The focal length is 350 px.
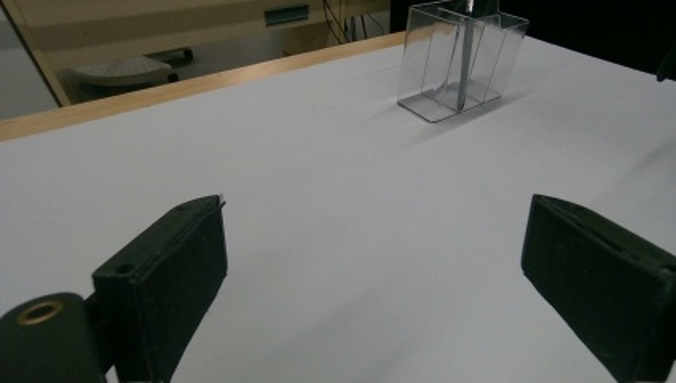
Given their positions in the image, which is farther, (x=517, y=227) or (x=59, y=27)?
(x=59, y=27)

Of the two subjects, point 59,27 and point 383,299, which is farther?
point 59,27

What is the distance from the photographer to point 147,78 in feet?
5.489

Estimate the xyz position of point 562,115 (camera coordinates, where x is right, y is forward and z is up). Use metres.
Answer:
(0.249, 0.383, 0.084)

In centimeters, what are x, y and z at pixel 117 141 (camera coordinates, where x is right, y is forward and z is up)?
(-21.0, 32.6, 4.7)

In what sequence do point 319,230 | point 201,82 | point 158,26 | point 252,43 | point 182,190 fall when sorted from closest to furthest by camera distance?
1. point 319,230
2. point 182,190
3. point 201,82
4. point 158,26
5. point 252,43

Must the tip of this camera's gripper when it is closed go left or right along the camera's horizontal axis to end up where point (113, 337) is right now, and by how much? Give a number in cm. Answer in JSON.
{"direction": "left", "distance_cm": 4.8}

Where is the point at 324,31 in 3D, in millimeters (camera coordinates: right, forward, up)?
(-69, 1697, 786)

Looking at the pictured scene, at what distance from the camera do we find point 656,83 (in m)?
0.453

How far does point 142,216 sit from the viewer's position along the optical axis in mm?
255

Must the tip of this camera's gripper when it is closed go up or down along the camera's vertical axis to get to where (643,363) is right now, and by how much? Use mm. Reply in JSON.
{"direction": "down", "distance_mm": 24}

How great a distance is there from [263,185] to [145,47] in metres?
1.288

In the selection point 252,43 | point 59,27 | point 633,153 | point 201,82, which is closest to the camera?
point 633,153

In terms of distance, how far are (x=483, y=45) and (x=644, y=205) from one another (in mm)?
194

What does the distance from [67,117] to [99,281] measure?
445mm

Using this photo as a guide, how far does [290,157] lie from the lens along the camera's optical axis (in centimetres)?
31.3

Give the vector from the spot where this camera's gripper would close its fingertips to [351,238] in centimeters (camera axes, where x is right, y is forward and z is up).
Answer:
(0.0, 13.0, -2.6)

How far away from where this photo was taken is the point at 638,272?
6.3 centimetres

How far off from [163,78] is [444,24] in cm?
178.1

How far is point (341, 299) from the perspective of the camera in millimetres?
207

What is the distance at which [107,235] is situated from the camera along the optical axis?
9.44 inches

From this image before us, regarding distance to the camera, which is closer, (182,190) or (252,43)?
(182,190)

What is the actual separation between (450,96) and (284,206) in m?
0.206

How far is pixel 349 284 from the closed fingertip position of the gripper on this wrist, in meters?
0.113

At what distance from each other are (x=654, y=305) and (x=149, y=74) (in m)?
1.963

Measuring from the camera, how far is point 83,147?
31.7cm

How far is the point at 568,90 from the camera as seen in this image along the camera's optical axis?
17.03 inches
